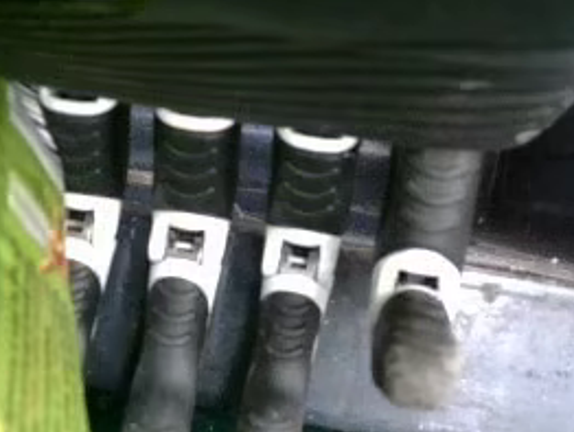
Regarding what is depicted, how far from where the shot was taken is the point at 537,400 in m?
0.143

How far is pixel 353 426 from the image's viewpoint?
149 millimetres

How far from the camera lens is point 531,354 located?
0.143 m

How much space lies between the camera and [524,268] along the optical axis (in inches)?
5.67

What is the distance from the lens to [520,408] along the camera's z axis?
143mm

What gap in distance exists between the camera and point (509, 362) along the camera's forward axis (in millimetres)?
143

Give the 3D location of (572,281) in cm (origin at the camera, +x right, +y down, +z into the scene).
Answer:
(5.3, 1.2, 14.3)

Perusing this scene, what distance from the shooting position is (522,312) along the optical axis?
0.143 metres

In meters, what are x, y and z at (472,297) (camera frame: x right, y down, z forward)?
(0.034, 0.014, 0.143)

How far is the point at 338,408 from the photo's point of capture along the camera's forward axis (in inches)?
5.86

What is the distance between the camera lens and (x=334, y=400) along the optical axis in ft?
0.489
